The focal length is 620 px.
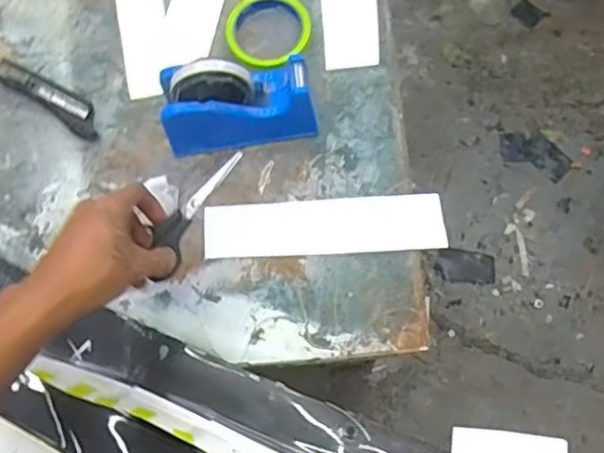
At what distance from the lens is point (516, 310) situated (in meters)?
1.347

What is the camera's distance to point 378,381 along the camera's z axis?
133.5 cm

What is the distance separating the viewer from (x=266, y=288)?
637 millimetres

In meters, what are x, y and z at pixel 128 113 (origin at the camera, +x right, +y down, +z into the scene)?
(-0.195, -0.127, 0.707)

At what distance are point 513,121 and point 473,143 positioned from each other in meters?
0.114

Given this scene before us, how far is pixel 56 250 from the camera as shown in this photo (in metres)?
0.476

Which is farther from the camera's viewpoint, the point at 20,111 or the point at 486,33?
the point at 486,33

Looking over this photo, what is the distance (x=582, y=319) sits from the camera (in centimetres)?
133.2

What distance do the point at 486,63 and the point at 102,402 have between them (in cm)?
129.5

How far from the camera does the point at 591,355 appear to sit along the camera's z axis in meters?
1.308

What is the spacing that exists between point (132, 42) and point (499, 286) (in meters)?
0.960

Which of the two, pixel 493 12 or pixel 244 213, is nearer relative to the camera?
pixel 244 213

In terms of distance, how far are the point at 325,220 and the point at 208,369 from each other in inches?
7.54

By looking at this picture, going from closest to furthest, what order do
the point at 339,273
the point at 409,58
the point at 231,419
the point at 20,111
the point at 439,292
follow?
the point at 231,419 < the point at 339,273 < the point at 20,111 < the point at 439,292 < the point at 409,58

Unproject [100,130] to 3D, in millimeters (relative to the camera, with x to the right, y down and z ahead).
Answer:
(-223, -106, 696)

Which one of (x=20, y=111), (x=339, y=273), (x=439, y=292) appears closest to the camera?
(x=339, y=273)

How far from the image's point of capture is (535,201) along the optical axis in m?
1.412

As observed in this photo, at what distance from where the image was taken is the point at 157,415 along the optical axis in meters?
0.534

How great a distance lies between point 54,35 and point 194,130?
9.52 inches

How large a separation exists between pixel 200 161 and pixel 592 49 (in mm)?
1232

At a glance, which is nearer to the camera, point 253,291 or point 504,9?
point 253,291

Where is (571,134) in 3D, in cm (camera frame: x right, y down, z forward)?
(64.1, -22.0, 145.0)

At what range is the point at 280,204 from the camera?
25.95 inches
